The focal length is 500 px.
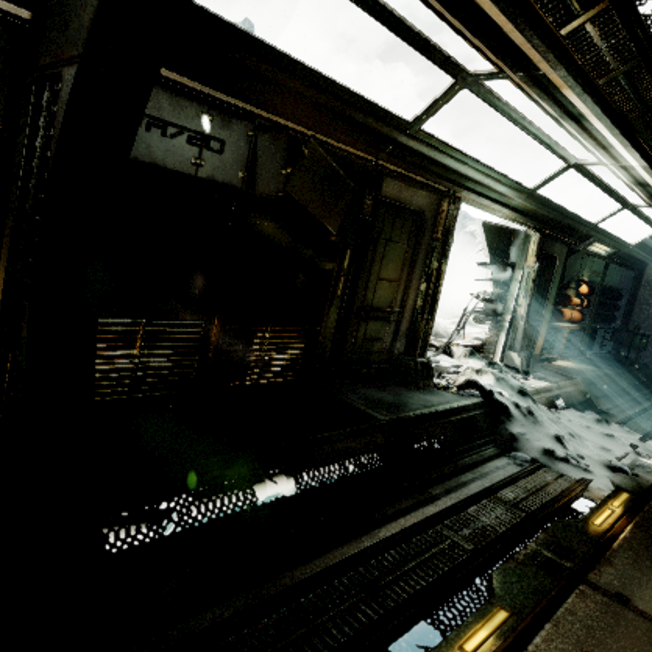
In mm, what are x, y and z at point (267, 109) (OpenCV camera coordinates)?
(-528, -1933, 4246)

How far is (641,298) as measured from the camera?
16809 millimetres

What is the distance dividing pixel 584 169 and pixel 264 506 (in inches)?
283

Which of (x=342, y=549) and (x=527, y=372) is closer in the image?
(x=342, y=549)

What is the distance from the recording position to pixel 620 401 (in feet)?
40.4

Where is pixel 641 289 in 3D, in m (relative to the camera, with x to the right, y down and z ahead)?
(9.52, -1.27, 16.80)

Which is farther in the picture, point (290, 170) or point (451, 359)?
point (451, 359)

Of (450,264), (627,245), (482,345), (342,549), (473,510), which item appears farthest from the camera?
(450,264)

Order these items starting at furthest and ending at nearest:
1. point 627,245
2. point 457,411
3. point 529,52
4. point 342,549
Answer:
point 627,245
point 457,411
point 529,52
point 342,549

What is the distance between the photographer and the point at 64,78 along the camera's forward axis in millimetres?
2340

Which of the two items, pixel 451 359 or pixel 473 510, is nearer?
pixel 473 510

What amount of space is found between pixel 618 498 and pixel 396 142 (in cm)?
470

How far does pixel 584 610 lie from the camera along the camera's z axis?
4.09 meters

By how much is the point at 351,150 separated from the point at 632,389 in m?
11.7

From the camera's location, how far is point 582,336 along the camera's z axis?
14195 millimetres

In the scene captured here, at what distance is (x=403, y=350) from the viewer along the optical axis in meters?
7.38

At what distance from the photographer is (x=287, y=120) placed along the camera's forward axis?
4.48 metres

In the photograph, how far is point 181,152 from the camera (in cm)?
381

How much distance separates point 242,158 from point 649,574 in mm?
4998

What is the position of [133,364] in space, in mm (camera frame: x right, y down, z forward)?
(-1637, 310, 4072)

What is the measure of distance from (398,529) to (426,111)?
13.2ft

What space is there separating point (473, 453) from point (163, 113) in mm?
5309

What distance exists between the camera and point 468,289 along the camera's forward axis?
76.4 ft
